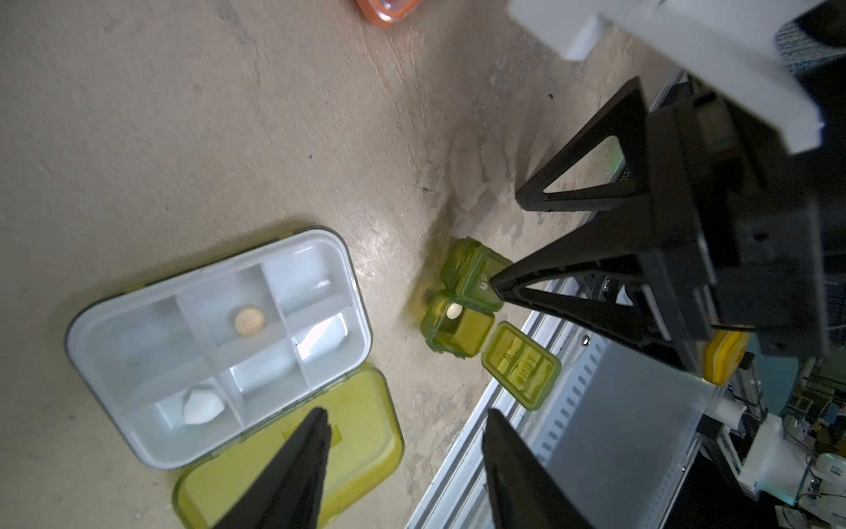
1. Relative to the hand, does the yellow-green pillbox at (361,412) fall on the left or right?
left
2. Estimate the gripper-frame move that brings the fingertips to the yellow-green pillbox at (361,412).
1.0 inches to the left, then 2.1 inches down, then 1.7 inches forward
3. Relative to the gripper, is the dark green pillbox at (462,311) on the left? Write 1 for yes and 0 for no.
0
